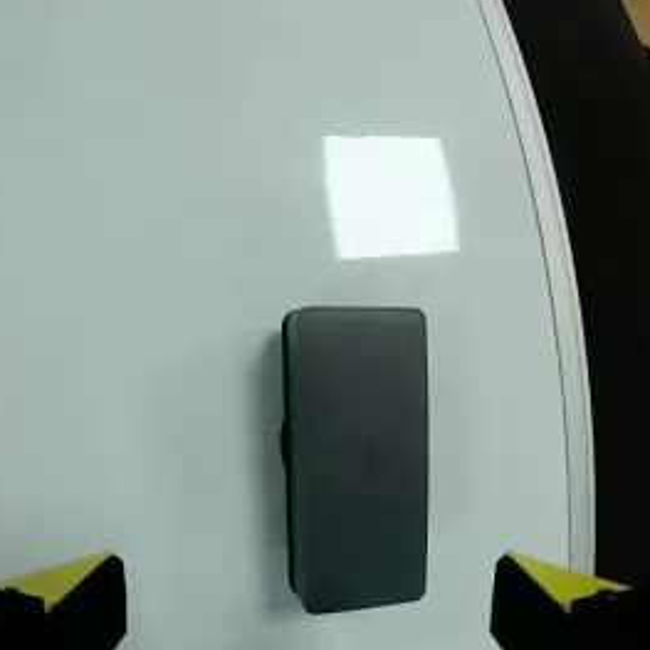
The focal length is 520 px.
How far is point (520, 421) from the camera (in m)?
0.224
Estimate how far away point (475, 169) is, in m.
0.225
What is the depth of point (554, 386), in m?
0.227
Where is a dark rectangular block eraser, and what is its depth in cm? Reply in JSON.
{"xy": [352, 362], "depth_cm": 17.7}
